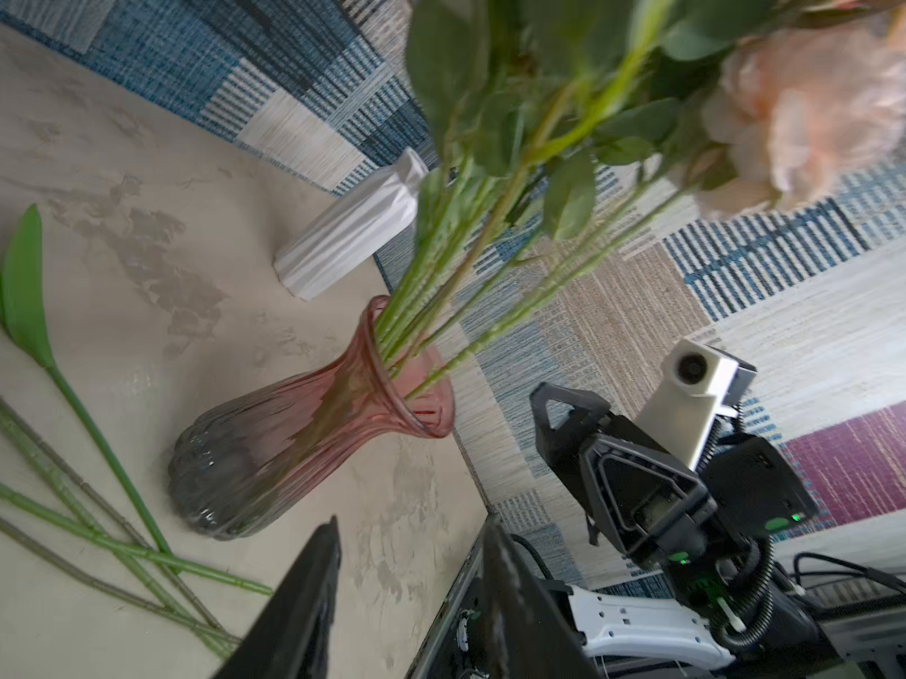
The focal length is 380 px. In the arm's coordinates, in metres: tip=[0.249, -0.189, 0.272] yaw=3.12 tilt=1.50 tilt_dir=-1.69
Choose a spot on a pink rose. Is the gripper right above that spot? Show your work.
Pink rose: pixel (805, 109)
Where the gripper would land: below the image
Offset right in the image ≈ 0.028 m
Offset up in the image ≈ 0.109 m
Image right, in the arm's axes = (cos(yaw), sin(yaw)) = (cos(3.12), sin(3.12)) = (-1.000, 0.022)
Image up, in the arm's axes = (-sin(yaw), cos(yaw)) = (-0.022, -1.000)
Move = offset right × image right + offset up × image up = 0.028 × (-1.000, 0.022) + 0.109 × (-0.022, -1.000) = (-0.030, -0.108) m
Goal = tip + move = (0.249, -0.189) + (-0.030, -0.108) = (0.219, -0.297) m
Length of the move = √((-0.030)² + (-0.108)²) = 0.112 m
Lined up (within 0.02 m)? 0.112 ≥ 0.02, so no
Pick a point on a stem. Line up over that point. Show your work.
Stem: pixel (24, 501)
Where the gripper would land: below the image
Offset right in the image ≈ -0.059 m
Offset up in the image ≈ 0.084 m
Image right, in the arm's axes = (cos(yaw), sin(yaw)) = (cos(3.12), sin(3.12)) = (-1.000, 0.022)
Image up, in the arm's axes = (-sin(yaw), cos(yaw)) = (-0.022, -1.000)
Move = offset right × image right + offset up × image up = -0.059 × (-1.000, 0.022) + 0.084 × (-0.022, -1.000) = (0.057, -0.085) m
Goal = tip + move = (0.249, -0.189) + (0.057, -0.085) = (0.306, -0.274) m
Length of the move = √(0.057² + (-0.085)²) = 0.102 m
Already lined up (within 0.02 m)? 0.102 ≥ 0.02, so no
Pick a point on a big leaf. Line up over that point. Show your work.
Big leaf: pixel (24, 303)
Where the gripper would land: below the image
Offset right in the image ≈ -0.139 m
Offset up in the image ≈ 0.175 m
Image right, in the arm's axes = (cos(yaw), sin(yaw)) = (cos(3.12), sin(3.12)) = (-1.000, 0.022)
Image up, in the arm's axes = (-sin(yaw), cos(yaw)) = (-0.022, -1.000)
Move = offset right × image right + offset up × image up = -0.139 × (-1.000, 0.022) + 0.175 × (-0.022, -1.000) = (0.135, -0.178) m
Goal = tip + move = (0.249, -0.189) + (0.135, -0.178) = (0.384, -0.367) m
Length of the move = √(0.135² + (-0.178)²) = 0.223 m
Already lined up (within 0.02 m)? 0.223 ≥ 0.02, so no
